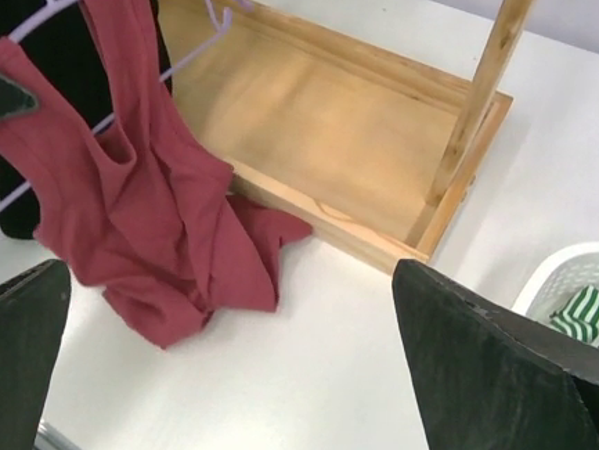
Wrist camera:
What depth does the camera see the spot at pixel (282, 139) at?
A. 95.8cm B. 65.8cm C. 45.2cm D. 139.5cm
B.

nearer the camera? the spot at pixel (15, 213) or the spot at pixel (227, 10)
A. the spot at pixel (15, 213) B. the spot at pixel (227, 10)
A.

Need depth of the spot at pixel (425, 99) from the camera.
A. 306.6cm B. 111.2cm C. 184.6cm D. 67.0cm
D.

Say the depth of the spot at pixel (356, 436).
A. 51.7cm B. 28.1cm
A.

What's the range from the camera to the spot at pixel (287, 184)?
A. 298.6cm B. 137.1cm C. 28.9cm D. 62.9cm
D.

